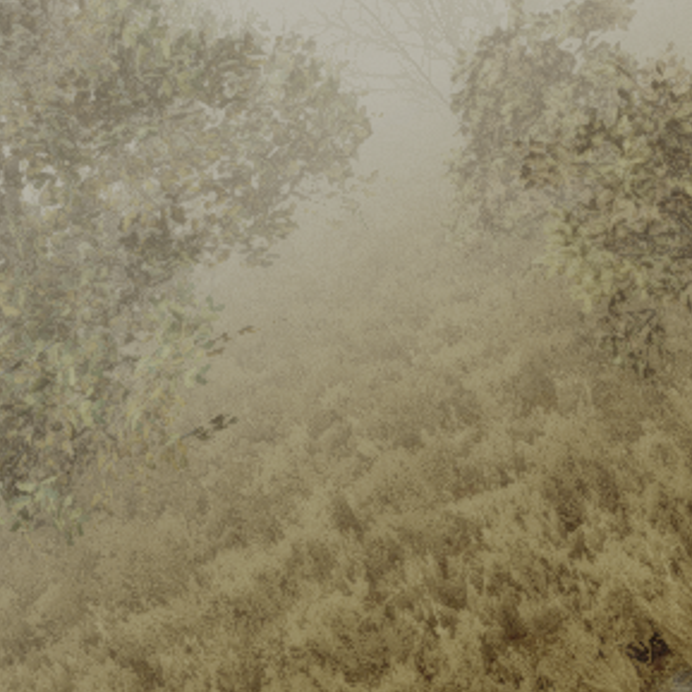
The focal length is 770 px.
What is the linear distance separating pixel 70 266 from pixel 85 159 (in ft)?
5.89

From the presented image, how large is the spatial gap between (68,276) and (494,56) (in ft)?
19.3

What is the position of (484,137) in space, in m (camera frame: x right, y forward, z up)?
(1.79, 9.97, 2.77)

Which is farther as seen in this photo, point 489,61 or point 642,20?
point 642,20

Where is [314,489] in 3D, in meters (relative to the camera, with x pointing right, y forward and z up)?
(-0.30, 6.90, -1.20)

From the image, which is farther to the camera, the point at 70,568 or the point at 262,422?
the point at 262,422

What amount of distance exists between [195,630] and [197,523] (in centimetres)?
235

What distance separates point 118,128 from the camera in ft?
22.4

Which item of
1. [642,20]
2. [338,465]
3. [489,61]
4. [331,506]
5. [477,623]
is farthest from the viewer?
[642,20]

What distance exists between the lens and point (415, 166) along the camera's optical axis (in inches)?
808

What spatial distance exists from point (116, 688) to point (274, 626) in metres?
1.98

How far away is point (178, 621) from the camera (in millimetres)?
6164

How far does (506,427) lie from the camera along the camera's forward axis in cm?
672

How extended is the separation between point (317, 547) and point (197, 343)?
6.36ft

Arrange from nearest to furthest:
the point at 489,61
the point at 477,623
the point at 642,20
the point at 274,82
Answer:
the point at 477,623
the point at 489,61
the point at 274,82
the point at 642,20

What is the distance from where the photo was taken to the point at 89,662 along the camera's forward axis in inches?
267

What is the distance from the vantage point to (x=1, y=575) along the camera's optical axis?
9.24 meters

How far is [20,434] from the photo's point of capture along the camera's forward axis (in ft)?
24.5

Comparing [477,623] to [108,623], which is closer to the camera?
[477,623]

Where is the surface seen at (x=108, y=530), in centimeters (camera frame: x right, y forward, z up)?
(-247, 800, -185)

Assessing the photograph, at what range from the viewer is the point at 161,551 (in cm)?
726

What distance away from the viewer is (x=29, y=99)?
21.0 ft

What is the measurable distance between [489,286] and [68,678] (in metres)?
6.59
